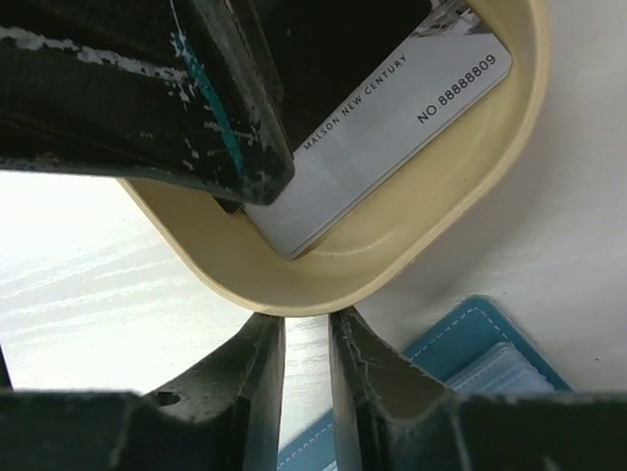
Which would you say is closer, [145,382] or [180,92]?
[180,92]

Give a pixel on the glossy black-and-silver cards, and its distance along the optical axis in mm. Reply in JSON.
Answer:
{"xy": [388, 111], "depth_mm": 142}

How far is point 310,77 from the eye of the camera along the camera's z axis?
5.85 inches

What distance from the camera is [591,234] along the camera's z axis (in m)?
0.136

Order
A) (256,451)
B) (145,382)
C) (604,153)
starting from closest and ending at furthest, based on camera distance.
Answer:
(256,451)
(604,153)
(145,382)

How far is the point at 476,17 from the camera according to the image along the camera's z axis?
0.436ft

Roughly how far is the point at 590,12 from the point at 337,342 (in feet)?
0.353

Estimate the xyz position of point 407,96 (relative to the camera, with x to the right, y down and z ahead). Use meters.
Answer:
(0.026, -0.038, 0.140)

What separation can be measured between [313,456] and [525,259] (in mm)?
91

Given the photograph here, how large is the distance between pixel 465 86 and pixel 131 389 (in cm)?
16.1

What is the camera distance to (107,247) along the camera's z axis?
19.1cm

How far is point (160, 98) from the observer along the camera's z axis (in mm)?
85

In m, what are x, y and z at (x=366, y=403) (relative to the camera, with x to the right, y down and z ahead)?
(0.007, 0.024, 0.070)

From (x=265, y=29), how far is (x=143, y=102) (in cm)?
7.9

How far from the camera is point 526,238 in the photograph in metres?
0.141

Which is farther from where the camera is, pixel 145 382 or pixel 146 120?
pixel 145 382

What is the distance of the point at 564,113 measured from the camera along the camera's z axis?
13.5 cm

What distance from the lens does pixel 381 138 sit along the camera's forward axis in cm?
14.4
